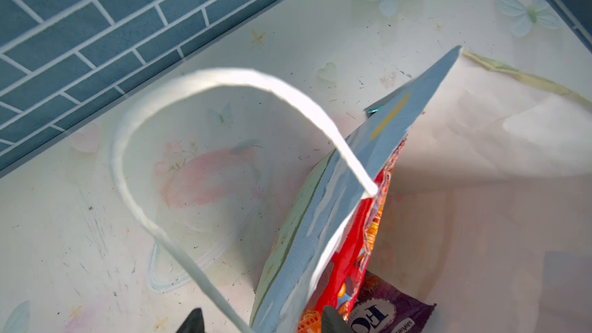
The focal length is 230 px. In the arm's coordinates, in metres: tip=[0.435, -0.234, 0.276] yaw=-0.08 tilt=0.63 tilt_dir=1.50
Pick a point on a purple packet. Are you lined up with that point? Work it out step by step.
Purple packet: pixel (388, 315)
Where the gripper would land, going straight down: (263, 245)
Error right in the picture ≈ 0.119 m
Error up in the picture ≈ -0.048 m
Picture right, in the arm's axes = (cos(yaw), sin(yaw)) = (cos(-0.08), sin(-0.08)) = (0.997, -0.080)
Picture up, in the arm's axes = (-sin(yaw), cos(yaw)) = (0.080, 0.997)
Move = error right × picture right + error up × picture up = 0.119 × (0.997, -0.080) + (-0.048) × (0.080, 0.997) = (0.115, -0.057) m
New position = tip + move = (0.435, -0.234) + (0.115, -0.057) = (0.550, -0.291) m
Distance to move = √(0.115² + (-0.057)²) = 0.128 m
Lined up (within 0.02 m)? 0.128 ≥ 0.02, so no
